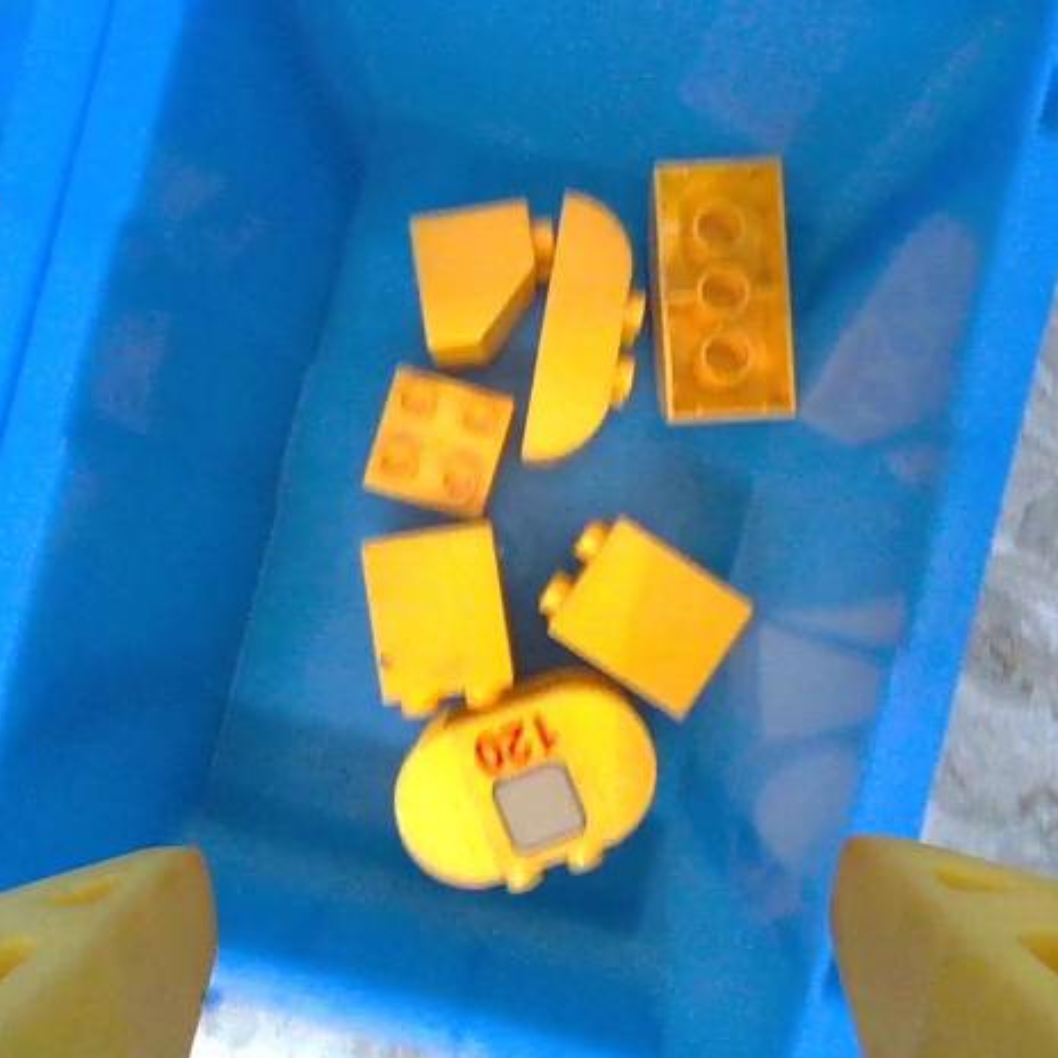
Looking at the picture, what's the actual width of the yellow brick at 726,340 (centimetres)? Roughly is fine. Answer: 3 cm.
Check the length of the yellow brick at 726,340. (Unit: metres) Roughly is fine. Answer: 0.06 m.
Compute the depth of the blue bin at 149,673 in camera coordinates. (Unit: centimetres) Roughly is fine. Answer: 19 cm.
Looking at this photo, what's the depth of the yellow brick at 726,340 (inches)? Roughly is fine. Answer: 9 in.
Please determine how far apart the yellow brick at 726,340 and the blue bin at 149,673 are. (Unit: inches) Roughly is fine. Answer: 6 in.
